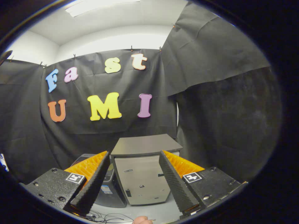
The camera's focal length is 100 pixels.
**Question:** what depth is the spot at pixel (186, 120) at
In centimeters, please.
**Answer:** 96.2

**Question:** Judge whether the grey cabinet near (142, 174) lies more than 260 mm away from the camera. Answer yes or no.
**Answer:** Yes

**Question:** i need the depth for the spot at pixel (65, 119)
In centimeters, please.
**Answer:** 90.3

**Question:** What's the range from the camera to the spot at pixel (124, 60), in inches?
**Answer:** 42.8

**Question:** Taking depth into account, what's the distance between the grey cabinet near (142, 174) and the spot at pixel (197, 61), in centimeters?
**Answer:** 91.2

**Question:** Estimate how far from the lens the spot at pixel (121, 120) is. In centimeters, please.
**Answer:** 106.2

